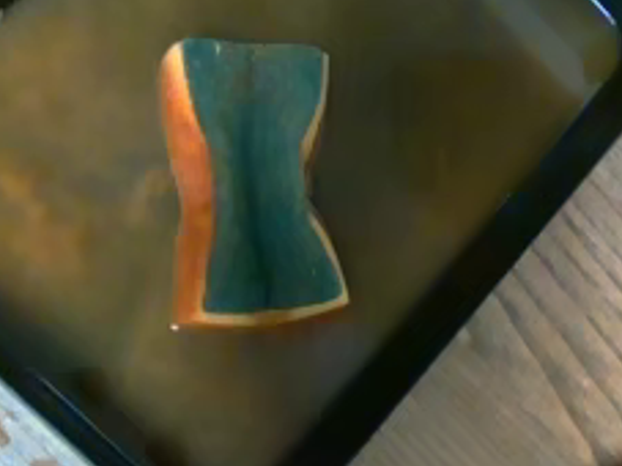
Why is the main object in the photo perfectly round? It isn't round; its sides curve inward.
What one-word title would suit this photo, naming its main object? Sponge
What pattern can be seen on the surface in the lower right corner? It has the streaky lines of wood grain.
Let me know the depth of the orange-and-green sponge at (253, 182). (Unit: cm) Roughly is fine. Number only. 28
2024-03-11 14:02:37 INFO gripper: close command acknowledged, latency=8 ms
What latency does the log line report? 8 ms
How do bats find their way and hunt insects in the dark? Many bats make high-pitched calls and listen for the echoes.
